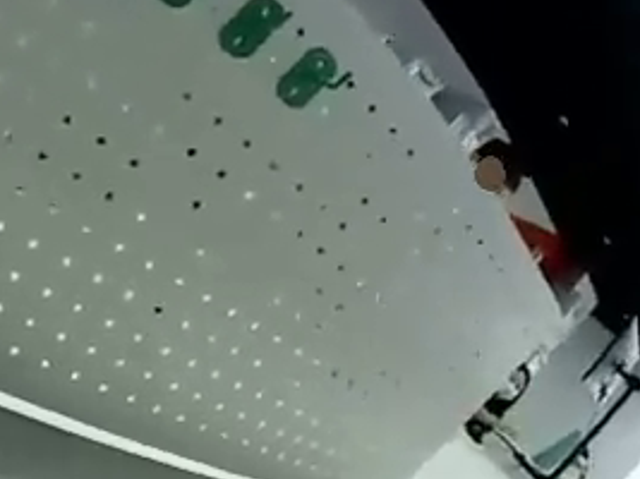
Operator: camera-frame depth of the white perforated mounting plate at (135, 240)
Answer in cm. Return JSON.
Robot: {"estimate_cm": 32.1}
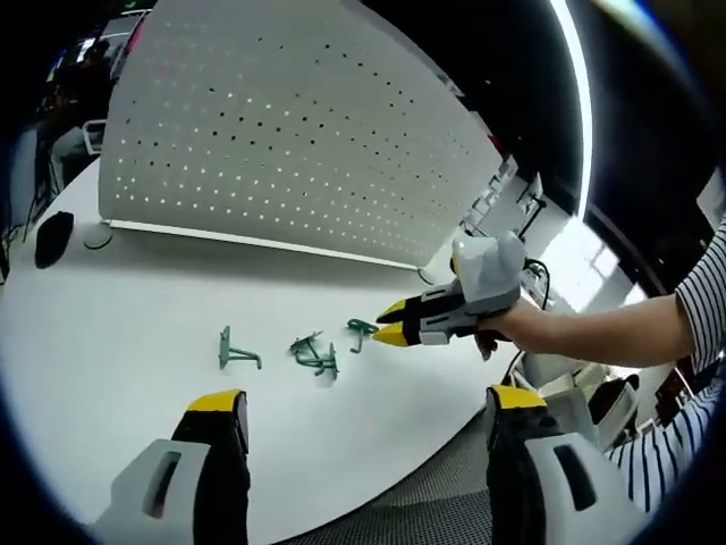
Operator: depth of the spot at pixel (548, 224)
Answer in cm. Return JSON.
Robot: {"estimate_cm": 388.0}
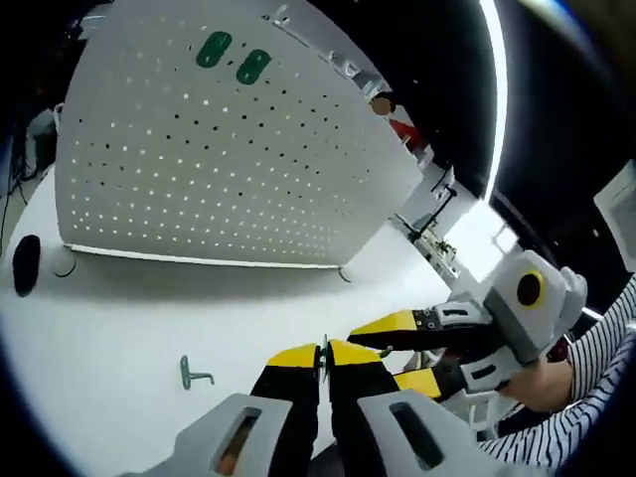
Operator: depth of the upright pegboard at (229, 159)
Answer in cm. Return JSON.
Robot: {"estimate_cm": 23.6}
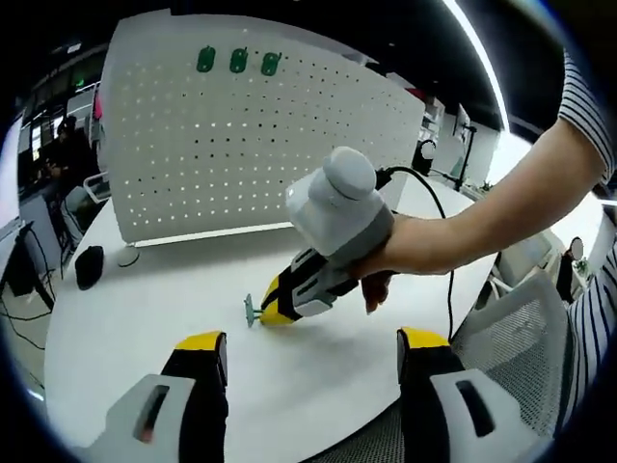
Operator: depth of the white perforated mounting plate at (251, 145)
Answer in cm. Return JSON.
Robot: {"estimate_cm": 30.6}
